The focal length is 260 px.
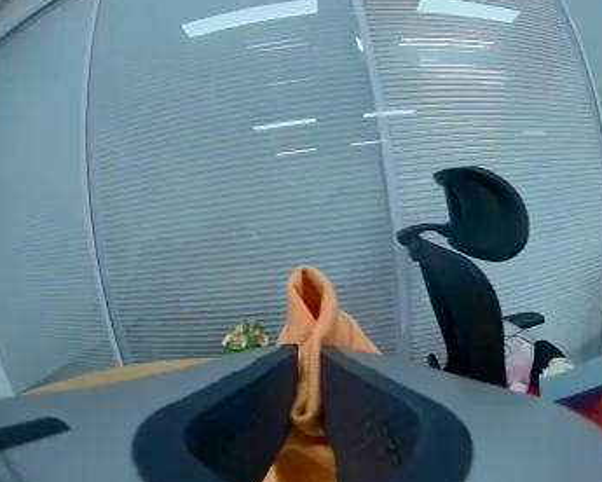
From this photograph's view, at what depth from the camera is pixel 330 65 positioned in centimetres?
75.4

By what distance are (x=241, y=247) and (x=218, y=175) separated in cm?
24.6

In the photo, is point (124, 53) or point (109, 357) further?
point (109, 357)

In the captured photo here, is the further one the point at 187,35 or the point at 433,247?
the point at 187,35

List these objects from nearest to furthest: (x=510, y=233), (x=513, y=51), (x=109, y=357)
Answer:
(x=510, y=233) < (x=513, y=51) < (x=109, y=357)

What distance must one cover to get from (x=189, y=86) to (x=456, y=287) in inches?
38.31

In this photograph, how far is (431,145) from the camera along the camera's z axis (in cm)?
75.9

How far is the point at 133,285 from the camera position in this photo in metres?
0.89

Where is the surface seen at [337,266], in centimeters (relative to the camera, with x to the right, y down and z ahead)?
(11.7, 8.2, 83.7)

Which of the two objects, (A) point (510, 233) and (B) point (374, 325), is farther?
(B) point (374, 325)

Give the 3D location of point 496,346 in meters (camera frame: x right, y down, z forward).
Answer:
(0.267, 0.152, 0.303)

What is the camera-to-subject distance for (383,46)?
726 millimetres

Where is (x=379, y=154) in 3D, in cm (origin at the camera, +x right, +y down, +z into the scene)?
(24.8, -27.2, 78.1)

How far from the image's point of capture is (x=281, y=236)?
2.747ft

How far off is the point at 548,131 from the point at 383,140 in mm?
706

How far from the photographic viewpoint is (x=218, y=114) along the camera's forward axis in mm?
801

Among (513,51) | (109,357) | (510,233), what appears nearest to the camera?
(510,233)

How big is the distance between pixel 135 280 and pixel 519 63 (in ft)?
5.53

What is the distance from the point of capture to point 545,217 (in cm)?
76.2

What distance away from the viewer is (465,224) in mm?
478

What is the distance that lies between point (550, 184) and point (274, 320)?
114.0 cm

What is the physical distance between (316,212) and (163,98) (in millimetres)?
681

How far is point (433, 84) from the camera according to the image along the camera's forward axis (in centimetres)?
73.4
